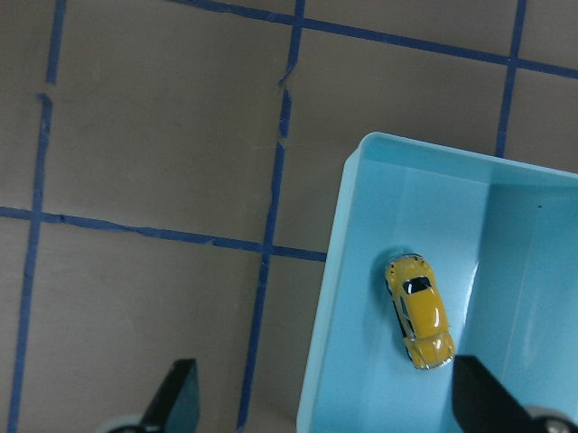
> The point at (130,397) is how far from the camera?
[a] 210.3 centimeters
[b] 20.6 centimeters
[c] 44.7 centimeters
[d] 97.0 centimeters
c
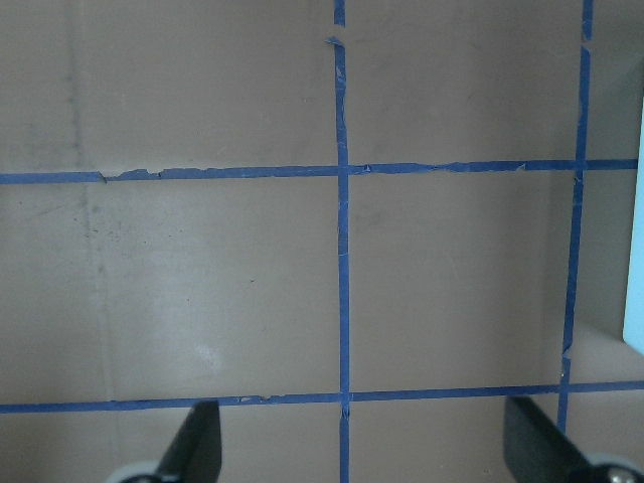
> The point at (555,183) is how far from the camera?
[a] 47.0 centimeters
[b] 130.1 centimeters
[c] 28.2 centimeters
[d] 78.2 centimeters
a
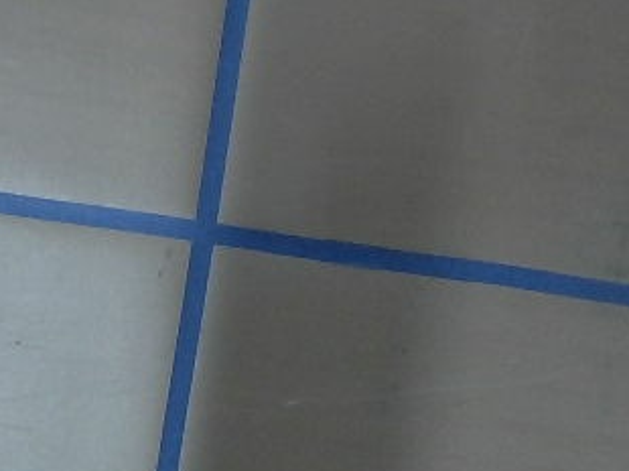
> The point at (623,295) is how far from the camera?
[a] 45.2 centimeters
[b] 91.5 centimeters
a
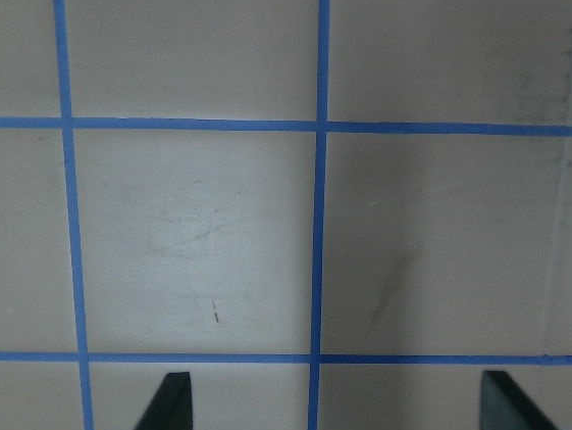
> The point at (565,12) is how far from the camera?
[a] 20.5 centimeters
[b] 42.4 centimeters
b
